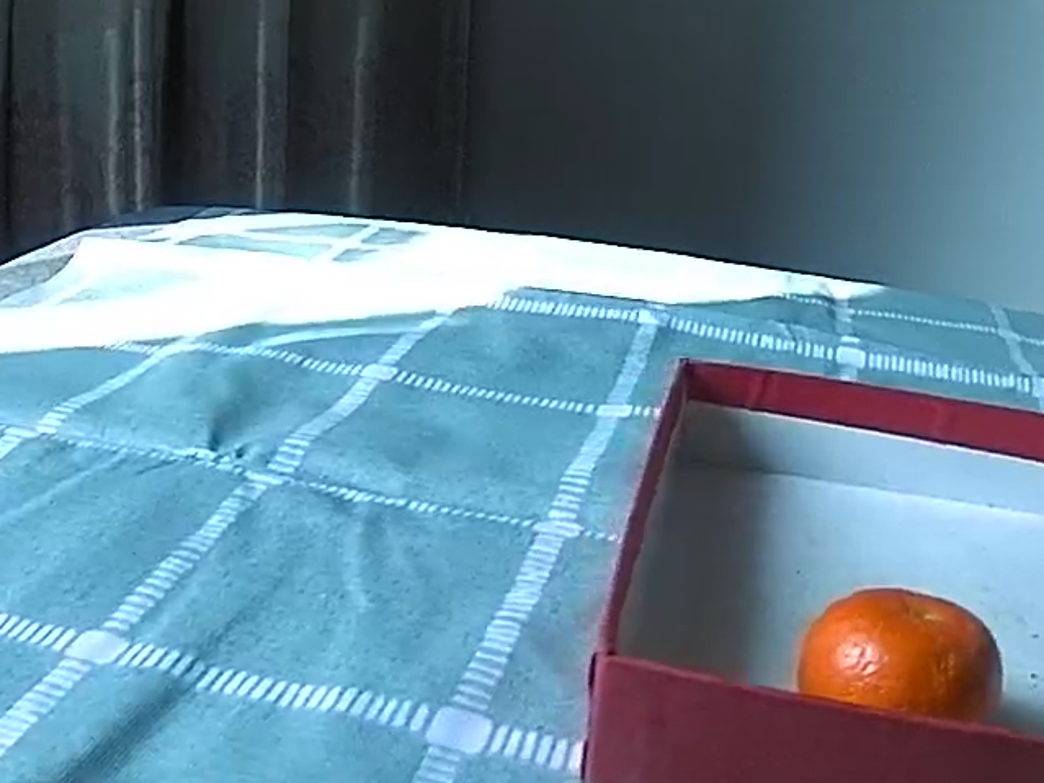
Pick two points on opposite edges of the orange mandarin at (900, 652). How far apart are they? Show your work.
True size: about 4.2 cm
Edges: (803, 636), (996, 668)
Size in the image = sqrt((996 - 803)^2 + (668 - 636)^2) = 196 px
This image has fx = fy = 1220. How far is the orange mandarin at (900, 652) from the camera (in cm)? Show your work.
Distance = focal length * true size / size in the image = 1220 * 4.2 / 196 = 26.1 cm
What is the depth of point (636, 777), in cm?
23.9
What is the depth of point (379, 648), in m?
0.288
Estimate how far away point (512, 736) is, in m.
0.263
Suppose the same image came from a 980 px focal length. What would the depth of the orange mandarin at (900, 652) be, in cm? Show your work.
Distance = focal length * true size / size in the image = 980 * 4.2 / 196 = 21.0 cm
